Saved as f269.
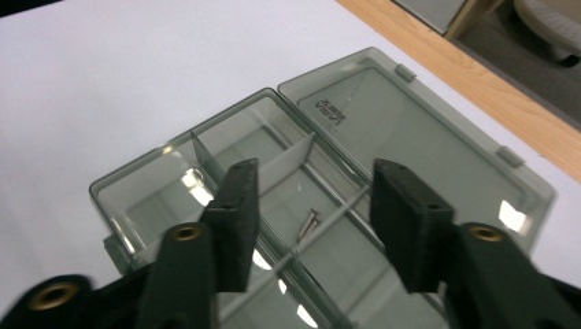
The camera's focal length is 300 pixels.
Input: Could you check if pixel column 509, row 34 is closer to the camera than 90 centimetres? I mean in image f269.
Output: no
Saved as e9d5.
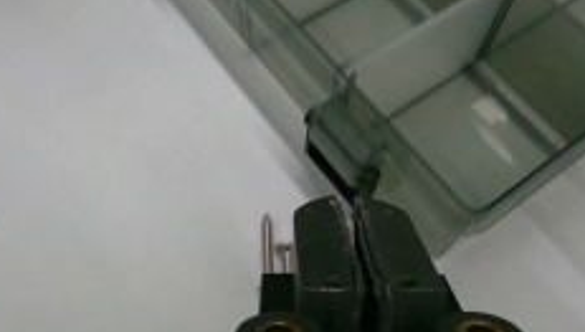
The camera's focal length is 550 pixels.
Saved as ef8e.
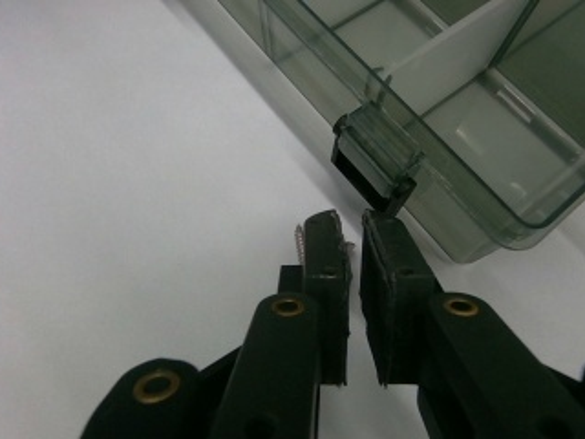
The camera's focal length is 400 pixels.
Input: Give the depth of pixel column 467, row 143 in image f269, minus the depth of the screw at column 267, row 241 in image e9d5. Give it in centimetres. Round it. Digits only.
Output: 9
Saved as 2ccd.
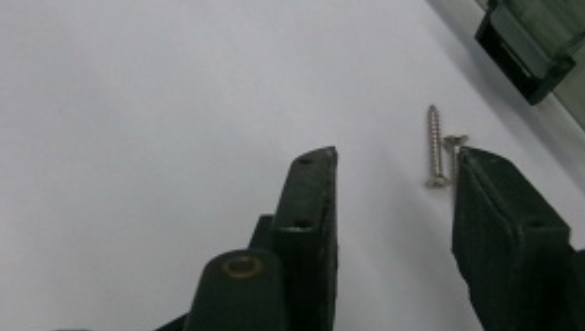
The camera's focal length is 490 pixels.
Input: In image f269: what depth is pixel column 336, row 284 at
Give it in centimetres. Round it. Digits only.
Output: 19
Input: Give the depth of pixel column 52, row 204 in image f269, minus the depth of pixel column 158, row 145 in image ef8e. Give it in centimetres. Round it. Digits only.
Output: 6
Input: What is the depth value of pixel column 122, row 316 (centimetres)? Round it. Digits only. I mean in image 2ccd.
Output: 14
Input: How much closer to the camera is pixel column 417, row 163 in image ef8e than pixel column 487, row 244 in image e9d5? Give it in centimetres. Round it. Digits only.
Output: 7
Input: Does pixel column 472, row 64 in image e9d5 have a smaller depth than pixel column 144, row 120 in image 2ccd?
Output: no
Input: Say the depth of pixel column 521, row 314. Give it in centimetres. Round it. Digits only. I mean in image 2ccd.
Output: 7
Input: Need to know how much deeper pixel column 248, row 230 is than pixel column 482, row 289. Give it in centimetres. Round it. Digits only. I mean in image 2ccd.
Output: 5
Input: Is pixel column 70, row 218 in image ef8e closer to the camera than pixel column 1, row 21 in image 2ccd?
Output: yes
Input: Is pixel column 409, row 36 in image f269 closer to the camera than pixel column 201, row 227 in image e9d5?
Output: no
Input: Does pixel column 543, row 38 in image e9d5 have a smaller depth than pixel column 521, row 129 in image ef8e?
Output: no
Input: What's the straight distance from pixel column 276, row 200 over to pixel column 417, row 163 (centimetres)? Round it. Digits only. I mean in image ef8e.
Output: 5
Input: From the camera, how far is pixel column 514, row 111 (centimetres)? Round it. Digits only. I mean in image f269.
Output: 32
